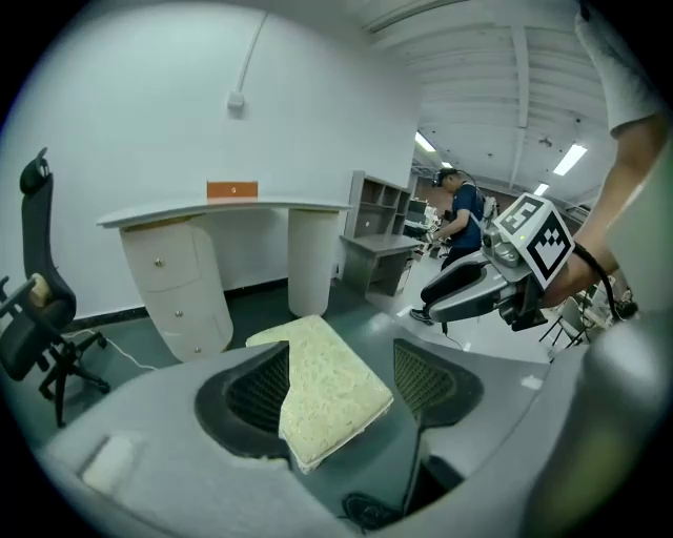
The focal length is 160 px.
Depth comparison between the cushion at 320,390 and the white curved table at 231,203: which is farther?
The white curved table.
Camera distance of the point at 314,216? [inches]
Approx. 30.0 in.
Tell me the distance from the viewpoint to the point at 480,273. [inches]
Approx. 7.1 in.
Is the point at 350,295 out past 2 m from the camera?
No.
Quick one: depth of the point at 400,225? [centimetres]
Approx. 194.9 cm.
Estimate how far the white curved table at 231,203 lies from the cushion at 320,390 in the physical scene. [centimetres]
Approx. 61.4 cm.
